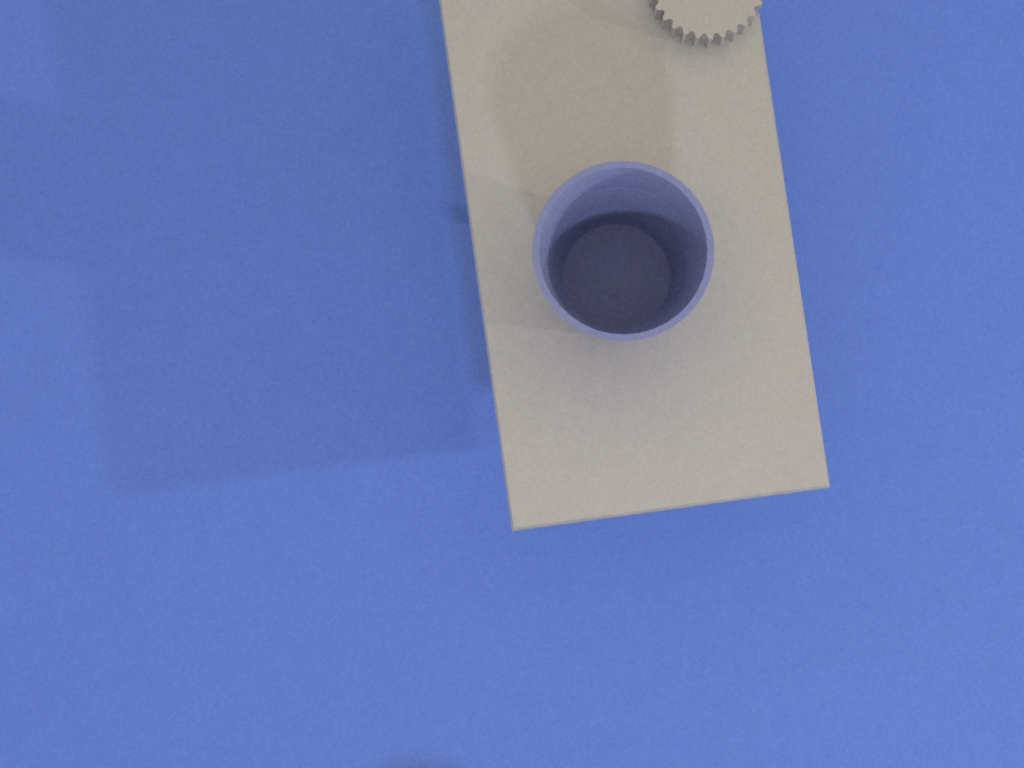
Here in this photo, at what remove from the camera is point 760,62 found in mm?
1369

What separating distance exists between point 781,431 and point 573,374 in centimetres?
9.7

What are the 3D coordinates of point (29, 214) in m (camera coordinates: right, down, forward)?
(-0.233, -0.082, 1.449)

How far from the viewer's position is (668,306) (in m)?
1.328

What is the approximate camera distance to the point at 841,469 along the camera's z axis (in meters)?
1.438

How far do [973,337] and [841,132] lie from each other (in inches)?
4.65

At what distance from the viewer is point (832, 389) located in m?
1.442

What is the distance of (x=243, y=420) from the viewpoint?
1.439 metres

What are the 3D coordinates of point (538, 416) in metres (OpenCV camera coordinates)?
(0.012, 0.015, 1.351)

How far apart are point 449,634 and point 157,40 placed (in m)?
0.322

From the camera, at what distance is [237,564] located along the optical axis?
1432 millimetres

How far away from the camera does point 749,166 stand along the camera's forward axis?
136.4 centimetres

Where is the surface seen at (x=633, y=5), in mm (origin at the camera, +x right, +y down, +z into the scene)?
(56, -173, 1372)

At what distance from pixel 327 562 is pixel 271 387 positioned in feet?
0.290

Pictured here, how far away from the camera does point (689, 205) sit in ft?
4.210

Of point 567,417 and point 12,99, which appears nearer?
point 567,417

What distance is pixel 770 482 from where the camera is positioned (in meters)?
1.348

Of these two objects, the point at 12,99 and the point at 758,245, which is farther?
the point at 12,99

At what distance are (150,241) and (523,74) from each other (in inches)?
8.27

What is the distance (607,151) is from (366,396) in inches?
6.95
